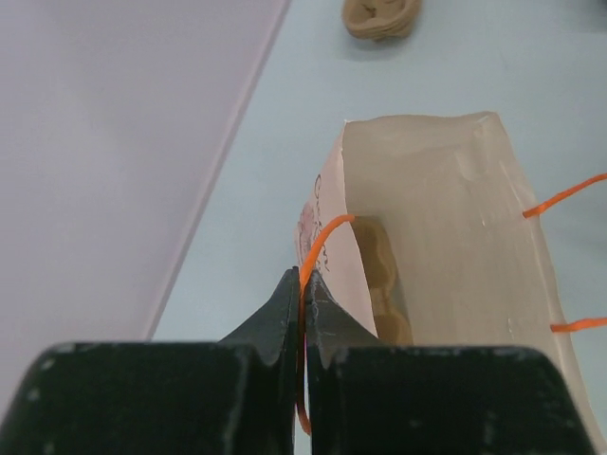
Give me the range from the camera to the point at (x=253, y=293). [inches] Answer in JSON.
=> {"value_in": 23.3}
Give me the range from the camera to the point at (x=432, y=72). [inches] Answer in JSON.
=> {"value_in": 19.8}
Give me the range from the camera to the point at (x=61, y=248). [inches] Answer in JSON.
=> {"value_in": 21.2}
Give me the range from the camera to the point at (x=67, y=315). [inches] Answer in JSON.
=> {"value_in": 22.9}
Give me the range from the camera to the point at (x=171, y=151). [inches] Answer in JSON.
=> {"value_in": 24.4}
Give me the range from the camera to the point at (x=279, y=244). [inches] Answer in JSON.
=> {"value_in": 22.9}
